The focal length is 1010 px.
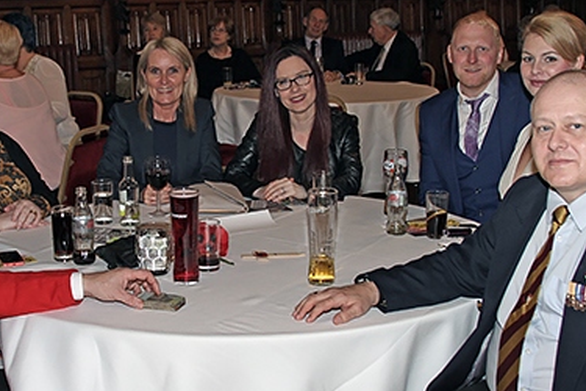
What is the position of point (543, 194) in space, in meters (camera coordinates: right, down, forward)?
(0.60, 0.00, 2.48)

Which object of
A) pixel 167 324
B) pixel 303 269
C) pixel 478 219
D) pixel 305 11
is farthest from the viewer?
pixel 305 11

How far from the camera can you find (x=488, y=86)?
3.86m

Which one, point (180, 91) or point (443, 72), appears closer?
point (180, 91)

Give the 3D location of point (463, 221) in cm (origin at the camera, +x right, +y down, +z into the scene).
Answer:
(53, 8, 323)

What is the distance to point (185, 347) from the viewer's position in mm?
2217

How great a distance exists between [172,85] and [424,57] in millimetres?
7847

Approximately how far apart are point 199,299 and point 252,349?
0.29 meters

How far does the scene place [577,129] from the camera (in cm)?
223

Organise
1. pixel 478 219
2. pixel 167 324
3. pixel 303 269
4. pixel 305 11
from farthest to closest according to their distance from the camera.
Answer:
1. pixel 305 11
2. pixel 478 219
3. pixel 303 269
4. pixel 167 324

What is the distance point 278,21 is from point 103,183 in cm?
707

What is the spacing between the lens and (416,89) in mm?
7520

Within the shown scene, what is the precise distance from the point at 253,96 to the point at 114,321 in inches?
192

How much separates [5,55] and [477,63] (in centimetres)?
268

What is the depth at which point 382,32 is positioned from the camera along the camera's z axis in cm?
875

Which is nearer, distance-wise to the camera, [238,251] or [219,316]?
[219,316]

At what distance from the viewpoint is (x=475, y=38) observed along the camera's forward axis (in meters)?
3.85

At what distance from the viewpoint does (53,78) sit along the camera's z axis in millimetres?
6395

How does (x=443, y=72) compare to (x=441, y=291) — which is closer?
(x=441, y=291)

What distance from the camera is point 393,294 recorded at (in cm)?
248

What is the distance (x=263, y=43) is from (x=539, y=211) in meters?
7.91

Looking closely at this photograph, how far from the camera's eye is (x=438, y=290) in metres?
2.54

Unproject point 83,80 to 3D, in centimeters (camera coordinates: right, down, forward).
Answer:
(-189, -104, 902)
